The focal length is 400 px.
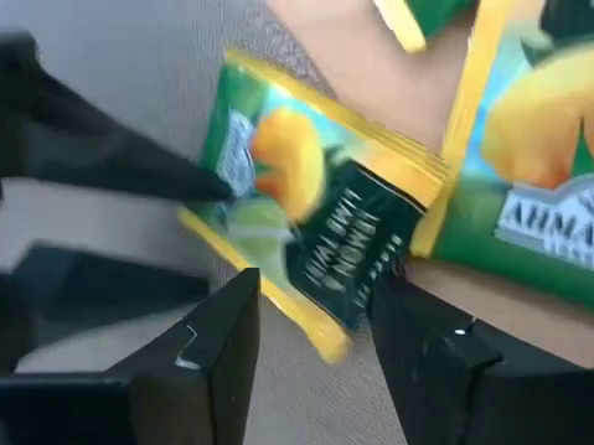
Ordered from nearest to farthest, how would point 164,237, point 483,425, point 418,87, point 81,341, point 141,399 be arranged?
point 141,399 < point 483,425 < point 418,87 < point 164,237 < point 81,341

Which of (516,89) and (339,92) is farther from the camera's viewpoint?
(339,92)

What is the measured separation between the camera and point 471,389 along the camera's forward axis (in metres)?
0.062

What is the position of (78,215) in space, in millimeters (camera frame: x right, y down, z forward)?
(-109, -4, 197)

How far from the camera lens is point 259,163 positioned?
0.386 ft

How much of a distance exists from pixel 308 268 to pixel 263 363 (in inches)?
1.80

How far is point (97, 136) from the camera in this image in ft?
0.380

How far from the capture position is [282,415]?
0.457 ft

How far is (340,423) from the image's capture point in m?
0.124

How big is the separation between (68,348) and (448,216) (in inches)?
9.16

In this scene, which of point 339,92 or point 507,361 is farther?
point 339,92

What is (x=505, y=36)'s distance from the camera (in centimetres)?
7.7

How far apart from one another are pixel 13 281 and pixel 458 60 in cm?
15.4

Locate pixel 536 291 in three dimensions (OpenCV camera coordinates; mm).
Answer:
(51, 15, 87)

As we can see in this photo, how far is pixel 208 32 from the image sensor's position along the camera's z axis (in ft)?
0.411

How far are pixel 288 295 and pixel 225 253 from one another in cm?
2.7

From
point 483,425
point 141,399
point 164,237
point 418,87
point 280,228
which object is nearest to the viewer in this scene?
point 141,399

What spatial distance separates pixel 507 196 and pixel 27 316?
13.9 cm

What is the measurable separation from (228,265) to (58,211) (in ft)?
0.409

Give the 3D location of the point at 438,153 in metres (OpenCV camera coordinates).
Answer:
(0.032, -0.016, 0.092)

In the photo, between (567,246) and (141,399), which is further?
(567,246)

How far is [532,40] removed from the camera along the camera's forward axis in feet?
0.246

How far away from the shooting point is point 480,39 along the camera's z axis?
80 mm
